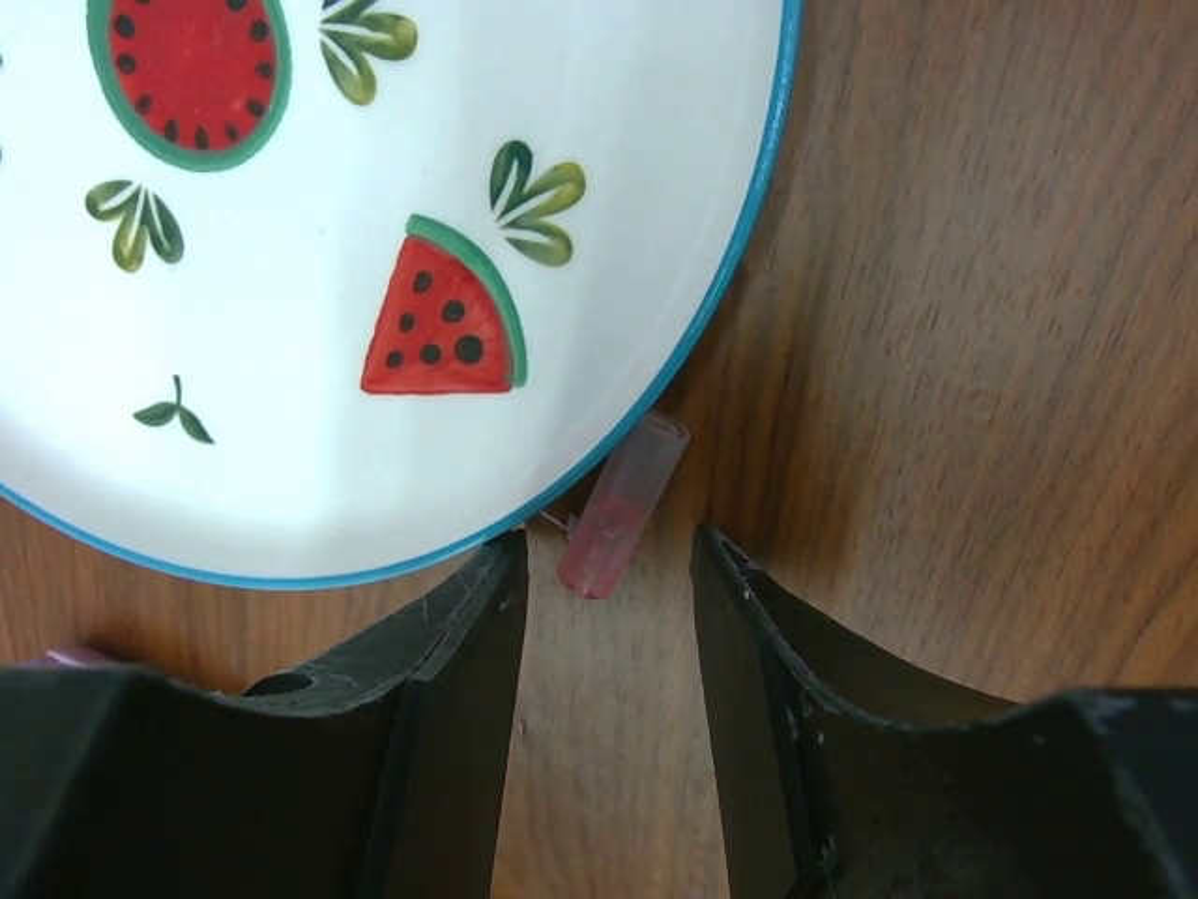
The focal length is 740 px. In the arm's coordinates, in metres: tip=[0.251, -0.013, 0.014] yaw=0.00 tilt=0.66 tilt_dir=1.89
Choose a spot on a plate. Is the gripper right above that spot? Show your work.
Plate: at (360, 266)
Going straight down, the gripper lands at: (606, 549)
Offset right in the picture: about -0.048 m
Offset up in the picture: about 0.055 m
Picture right, in the arm's axes = (cos(yaw), sin(yaw)) = (cos(0.00), sin(0.00)) = (1.000, 0.000)
Picture up, in the arm's axes = (-sin(yaw), cos(yaw)) = (0.000, 1.000)
Move = offset right * picture right + offset up * picture up = -0.048 * (1.000, 0.000) + 0.055 * (0.000, 1.000) = (-0.048, 0.055) m
Goal = tip + move = (0.251, -0.013) + (-0.048, 0.055) = (0.203, 0.042) m
Length of the move = sqrt((-0.048)^2 + 0.055^2) = 0.073 m
Lined up (within 0.02 m)? 0.073 >= 0.02, so no
